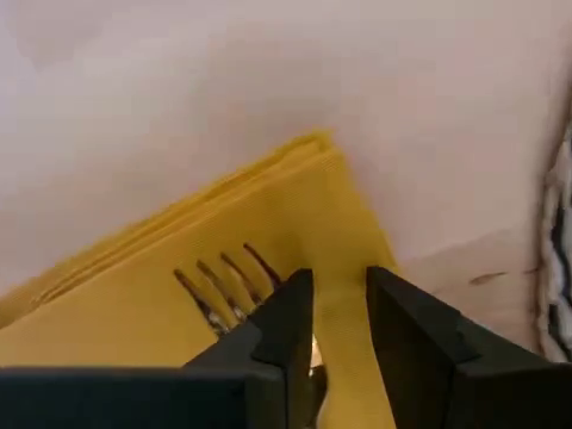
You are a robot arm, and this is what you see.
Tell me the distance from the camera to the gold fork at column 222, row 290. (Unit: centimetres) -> ~11.4 centimeters.
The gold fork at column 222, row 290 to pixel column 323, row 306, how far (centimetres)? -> ~3.0 centimeters.
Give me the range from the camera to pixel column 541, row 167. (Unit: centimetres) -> ~10.7 centimeters.
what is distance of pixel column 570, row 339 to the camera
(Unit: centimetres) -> ~11.2 centimeters.
